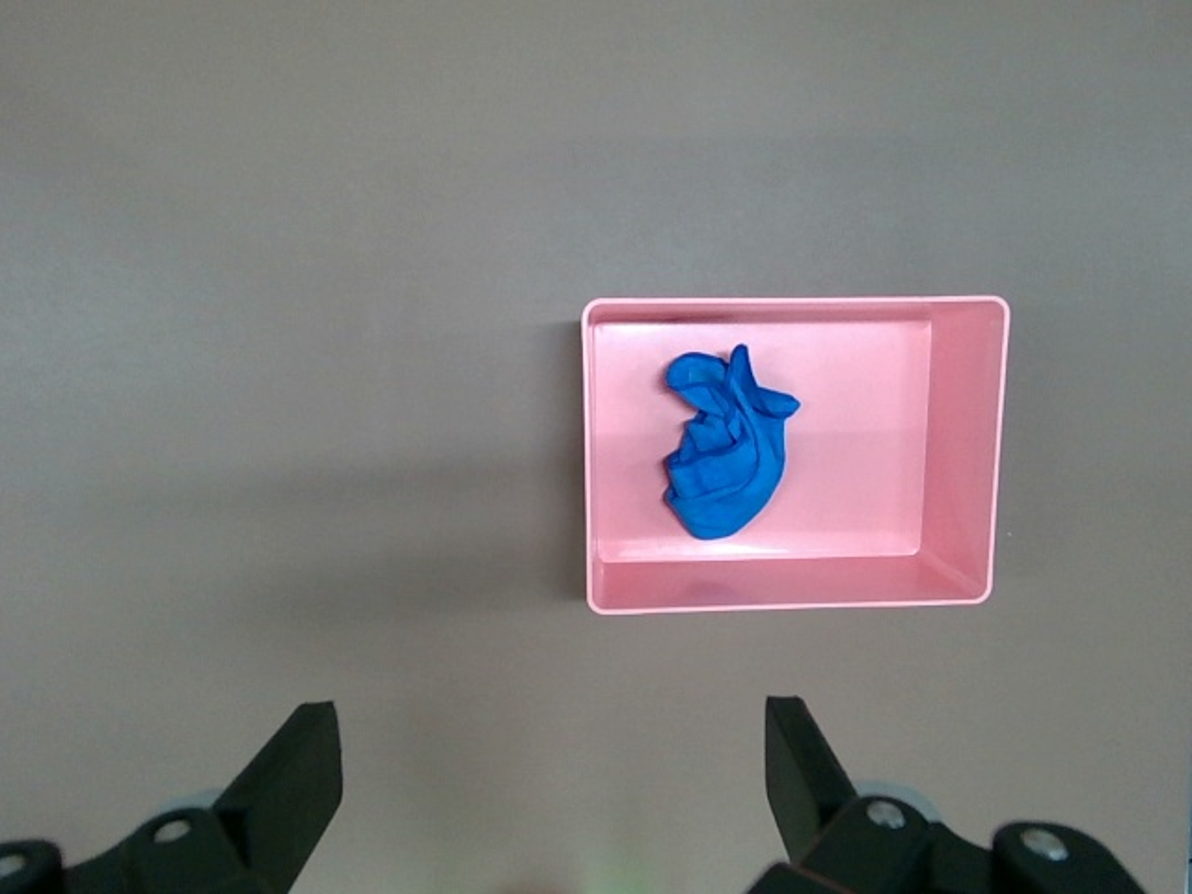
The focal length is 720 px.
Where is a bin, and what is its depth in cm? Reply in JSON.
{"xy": [783, 587], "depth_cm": 60.0}
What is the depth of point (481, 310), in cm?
61.9
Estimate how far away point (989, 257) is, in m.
0.62
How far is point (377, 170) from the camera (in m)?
0.60
